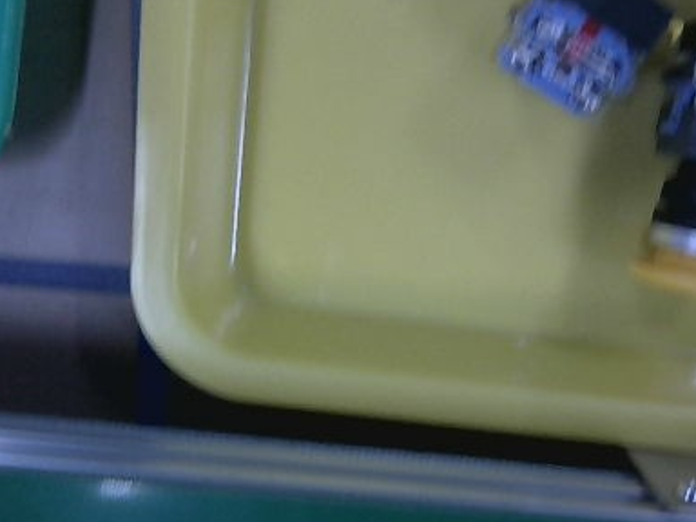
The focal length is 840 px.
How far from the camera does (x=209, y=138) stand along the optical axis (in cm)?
24.6

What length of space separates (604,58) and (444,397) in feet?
0.350

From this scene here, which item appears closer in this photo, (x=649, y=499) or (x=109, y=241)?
(x=649, y=499)

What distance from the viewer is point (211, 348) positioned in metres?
0.250

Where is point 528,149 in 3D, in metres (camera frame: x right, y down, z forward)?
(0.056, -0.035, 0.262)

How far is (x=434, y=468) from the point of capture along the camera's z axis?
23.3cm

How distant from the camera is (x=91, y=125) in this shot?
0.267m

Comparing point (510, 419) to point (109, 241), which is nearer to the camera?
point (510, 419)

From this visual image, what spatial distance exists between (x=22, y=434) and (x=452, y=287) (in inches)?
5.27

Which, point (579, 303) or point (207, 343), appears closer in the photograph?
point (207, 343)

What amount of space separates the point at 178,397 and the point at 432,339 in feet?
0.289

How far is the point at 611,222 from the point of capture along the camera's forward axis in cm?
26.6

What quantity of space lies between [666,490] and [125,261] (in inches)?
7.01

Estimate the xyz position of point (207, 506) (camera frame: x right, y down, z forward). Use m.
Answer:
(-0.036, 0.064, 0.218)

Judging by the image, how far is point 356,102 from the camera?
0.852 feet

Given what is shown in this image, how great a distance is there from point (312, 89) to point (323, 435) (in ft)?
0.359

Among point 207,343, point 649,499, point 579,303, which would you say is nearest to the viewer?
point 649,499

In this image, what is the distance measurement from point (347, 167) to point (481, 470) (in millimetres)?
100

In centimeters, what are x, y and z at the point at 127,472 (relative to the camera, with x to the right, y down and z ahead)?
(-5.6, 5.4, 21.7)

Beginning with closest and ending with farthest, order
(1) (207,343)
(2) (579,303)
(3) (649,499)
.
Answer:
(3) (649,499)
(1) (207,343)
(2) (579,303)

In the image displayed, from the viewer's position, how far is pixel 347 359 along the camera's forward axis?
25.4 centimetres

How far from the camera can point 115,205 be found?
272mm

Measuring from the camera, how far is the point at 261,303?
0.271 metres
